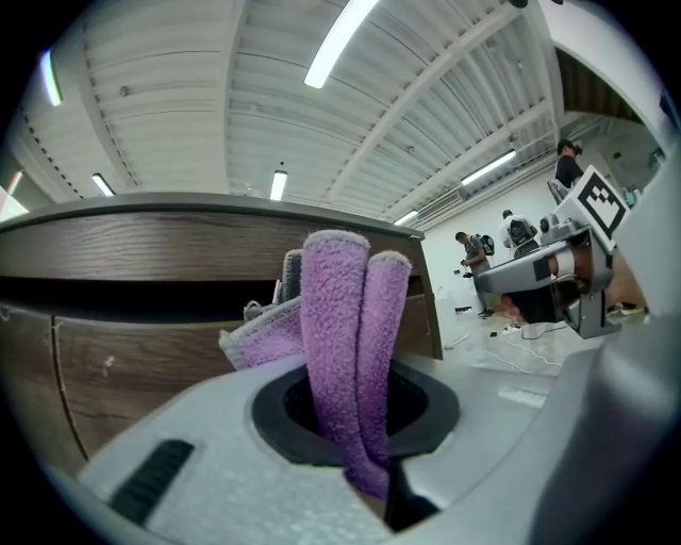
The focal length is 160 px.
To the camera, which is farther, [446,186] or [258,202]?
[446,186]

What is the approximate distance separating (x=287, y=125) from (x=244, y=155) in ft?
2.679

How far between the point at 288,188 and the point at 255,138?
1.151m

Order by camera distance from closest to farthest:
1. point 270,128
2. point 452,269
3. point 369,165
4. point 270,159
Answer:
point 270,128 → point 270,159 → point 369,165 → point 452,269

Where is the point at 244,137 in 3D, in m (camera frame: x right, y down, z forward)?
(-1.339, -1.764, 1.571)

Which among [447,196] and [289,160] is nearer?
[289,160]

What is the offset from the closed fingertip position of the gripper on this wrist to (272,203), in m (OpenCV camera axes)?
(-0.063, -0.104, 0.002)

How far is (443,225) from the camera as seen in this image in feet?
13.355

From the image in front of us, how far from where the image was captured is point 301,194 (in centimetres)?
297.8

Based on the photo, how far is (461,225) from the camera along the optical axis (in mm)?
3612

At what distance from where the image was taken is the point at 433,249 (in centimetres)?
439.1

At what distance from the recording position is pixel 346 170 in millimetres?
2434

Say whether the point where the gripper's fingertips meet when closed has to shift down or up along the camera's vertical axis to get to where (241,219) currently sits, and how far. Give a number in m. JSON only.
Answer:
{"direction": "up", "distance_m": 0.089}

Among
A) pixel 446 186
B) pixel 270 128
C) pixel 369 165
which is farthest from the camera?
pixel 446 186

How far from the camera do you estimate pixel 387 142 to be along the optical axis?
2.018m

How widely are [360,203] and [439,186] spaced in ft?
6.213

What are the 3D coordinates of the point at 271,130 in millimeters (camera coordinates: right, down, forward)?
(-945, -1813, 1587)

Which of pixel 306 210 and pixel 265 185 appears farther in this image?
pixel 265 185

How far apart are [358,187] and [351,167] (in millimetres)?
730

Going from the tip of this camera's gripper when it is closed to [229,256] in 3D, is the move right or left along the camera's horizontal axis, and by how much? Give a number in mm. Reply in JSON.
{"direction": "left", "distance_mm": 83}

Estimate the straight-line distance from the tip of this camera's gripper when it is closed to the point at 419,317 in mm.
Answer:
97

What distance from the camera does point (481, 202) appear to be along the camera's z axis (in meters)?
3.067

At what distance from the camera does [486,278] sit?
14.5 cm

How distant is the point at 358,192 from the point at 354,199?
0.253 meters

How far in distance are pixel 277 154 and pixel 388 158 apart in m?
1.785

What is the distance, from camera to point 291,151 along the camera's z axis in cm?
199.3

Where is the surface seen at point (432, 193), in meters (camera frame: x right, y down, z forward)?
(2.089, -1.843, 3.361)
